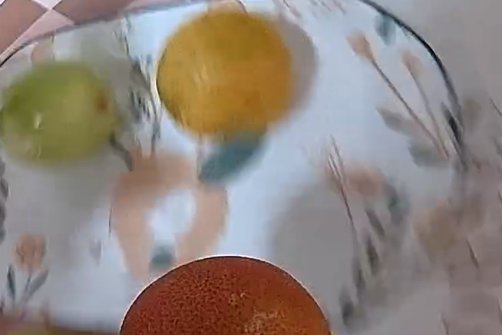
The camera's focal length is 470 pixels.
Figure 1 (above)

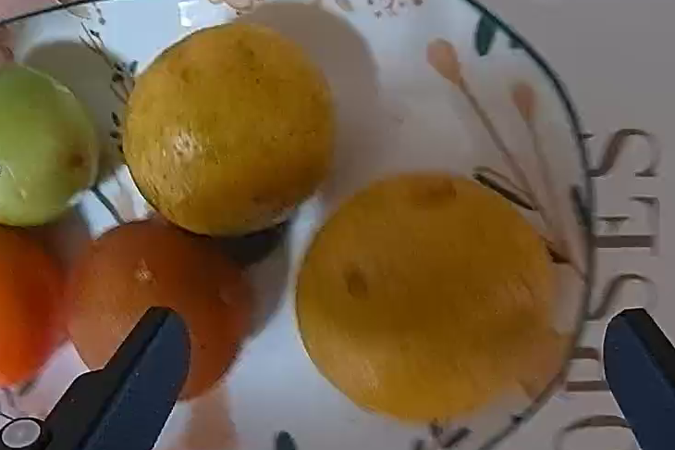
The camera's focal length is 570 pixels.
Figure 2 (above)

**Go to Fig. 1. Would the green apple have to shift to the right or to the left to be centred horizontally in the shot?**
right

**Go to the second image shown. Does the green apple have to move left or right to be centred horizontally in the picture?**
right

